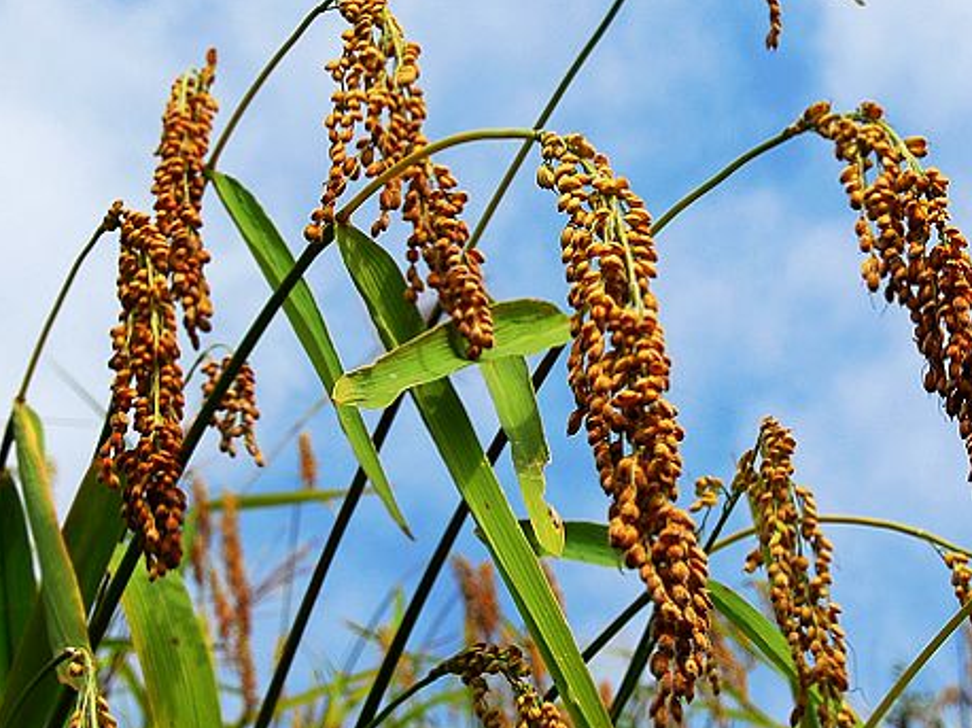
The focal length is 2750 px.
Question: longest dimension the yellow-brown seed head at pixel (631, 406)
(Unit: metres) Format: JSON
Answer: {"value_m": 0.141}

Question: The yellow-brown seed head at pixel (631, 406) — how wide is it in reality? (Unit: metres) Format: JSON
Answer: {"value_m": 0.024}

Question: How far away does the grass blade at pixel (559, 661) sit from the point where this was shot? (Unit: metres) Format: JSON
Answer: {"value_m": 0.745}

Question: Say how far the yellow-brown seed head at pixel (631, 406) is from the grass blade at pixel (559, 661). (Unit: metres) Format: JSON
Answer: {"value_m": 0.113}

